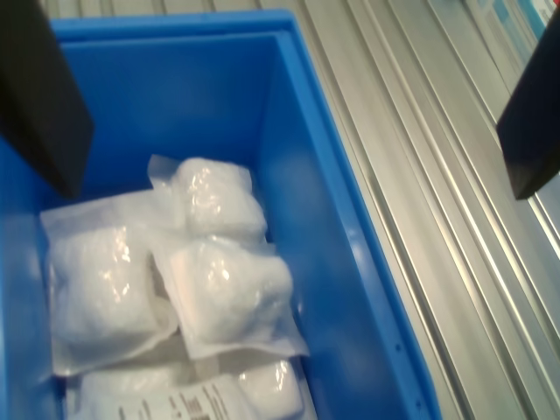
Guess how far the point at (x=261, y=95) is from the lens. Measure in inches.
approx. 11.9in

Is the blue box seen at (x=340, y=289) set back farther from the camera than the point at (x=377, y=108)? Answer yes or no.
no

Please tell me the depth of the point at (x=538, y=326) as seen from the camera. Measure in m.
approx. 0.354m

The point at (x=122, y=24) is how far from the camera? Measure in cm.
approx. 24.7cm

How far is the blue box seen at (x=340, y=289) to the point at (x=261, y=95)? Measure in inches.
approx. 4.9in

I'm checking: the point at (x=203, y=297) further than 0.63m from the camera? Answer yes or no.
no

